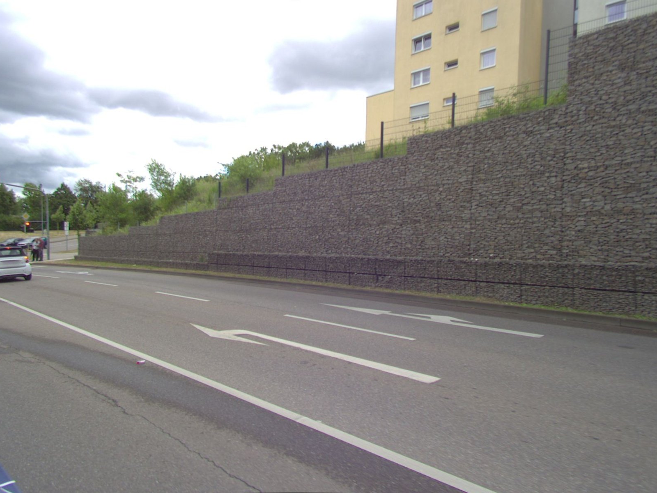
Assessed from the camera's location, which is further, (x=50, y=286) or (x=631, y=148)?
(x=50, y=286)

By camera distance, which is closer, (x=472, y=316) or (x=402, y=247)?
(x=472, y=316)

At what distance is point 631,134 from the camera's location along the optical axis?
8.52m

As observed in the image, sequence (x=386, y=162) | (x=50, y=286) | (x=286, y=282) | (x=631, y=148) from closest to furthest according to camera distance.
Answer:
1. (x=631, y=148)
2. (x=386, y=162)
3. (x=286, y=282)
4. (x=50, y=286)

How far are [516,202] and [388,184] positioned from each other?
3.70 meters

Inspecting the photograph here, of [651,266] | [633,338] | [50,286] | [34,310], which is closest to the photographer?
[633,338]

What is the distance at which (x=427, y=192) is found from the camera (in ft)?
37.6

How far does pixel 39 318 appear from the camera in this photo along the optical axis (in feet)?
28.6

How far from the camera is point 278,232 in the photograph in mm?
15661

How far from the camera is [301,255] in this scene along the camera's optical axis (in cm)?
1466

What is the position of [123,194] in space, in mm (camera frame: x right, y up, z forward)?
(-15521, 3824, 29887)

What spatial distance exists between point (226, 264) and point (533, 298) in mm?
12056

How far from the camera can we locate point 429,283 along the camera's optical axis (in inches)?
428

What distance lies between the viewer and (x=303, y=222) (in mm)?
14731

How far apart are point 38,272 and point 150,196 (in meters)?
12.8

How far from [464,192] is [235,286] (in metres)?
8.20

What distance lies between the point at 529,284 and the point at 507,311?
0.90 m

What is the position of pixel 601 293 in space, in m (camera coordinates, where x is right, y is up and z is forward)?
(5.31, -0.89, 8.43)

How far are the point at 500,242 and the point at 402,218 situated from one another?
283cm

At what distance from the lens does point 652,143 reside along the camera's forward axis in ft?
27.1

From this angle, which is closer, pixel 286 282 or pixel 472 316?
pixel 472 316

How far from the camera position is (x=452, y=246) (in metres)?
10.8

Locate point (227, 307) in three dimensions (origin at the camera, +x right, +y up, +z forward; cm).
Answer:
(-248, -145, 984)
